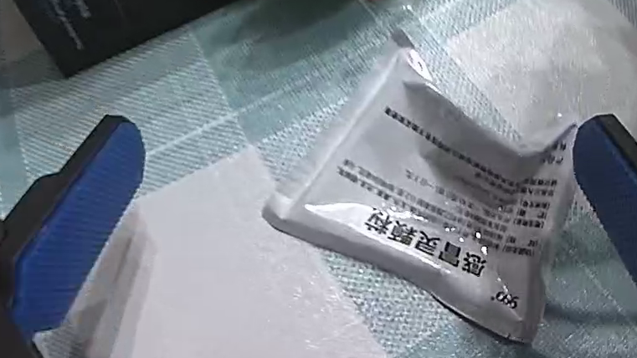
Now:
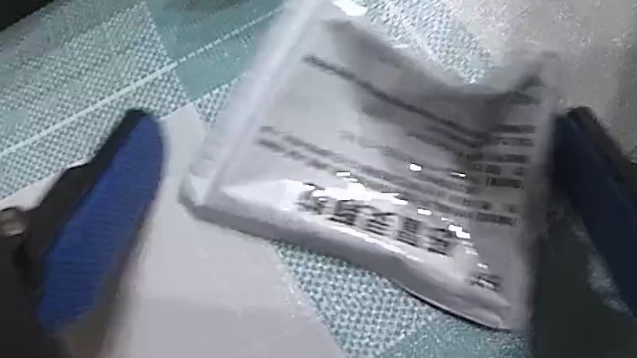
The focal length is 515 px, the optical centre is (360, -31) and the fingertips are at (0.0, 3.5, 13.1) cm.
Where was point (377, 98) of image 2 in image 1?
[436, 147]
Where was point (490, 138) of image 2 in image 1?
[521, 187]
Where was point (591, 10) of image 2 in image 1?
[580, 73]
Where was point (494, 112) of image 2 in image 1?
[526, 167]
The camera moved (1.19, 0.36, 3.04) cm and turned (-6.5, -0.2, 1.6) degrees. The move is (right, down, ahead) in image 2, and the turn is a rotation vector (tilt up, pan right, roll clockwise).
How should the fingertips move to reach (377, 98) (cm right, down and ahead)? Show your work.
In image 1: (436, 147)
Lens distortion: too large to triangulate
Depth ≈ 11.4 cm
Right of the camera = (x - centre x) × depth / focal length = (377 - 360) × 11.4 / 515 = 0.4 cm
Down from the camera = (y - centre y) × depth / focal length = (98 - (-31)) × 11.4 / 515 = 2.9 cm
From the fingertips = (right, down, depth) - fingertips = (0.4, 2.9, 11.4) - (0.0, 3.5, 13.1) = (0.4, -0.6, -1.7) cm
Would the fingertips close on that exact spot? yes
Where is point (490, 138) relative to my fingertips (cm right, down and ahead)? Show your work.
In image 1: (521, 187)
Lens distortion: too large to triangulate
Depth ≈ 11.1 cm
Right of the camera ≈ 3.0 cm
Down from the camera ≈ 3.9 cm
From the fingertips = (right, down, depth) - fingertips = (3.0, 3.9, 11.1) - (0.0, 3.5, 13.1) = (3.0, 0.4, -2.0) cm
Would the fingertips close on that exact spot? maybe
